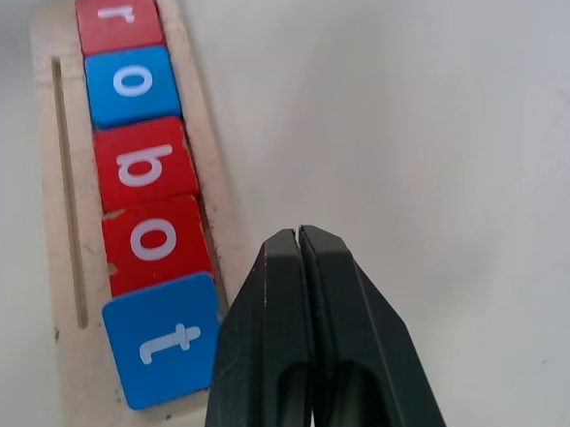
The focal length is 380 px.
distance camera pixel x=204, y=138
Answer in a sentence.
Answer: Along the camera's viewing axis, pixel x=204, y=138 is 153 mm out.
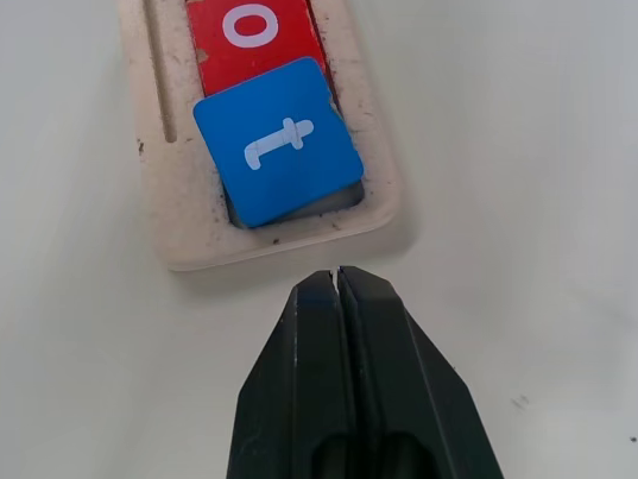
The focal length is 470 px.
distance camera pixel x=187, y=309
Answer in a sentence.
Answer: Along the camera's viewing axis, pixel x=187, y=309 is 124 mm out.
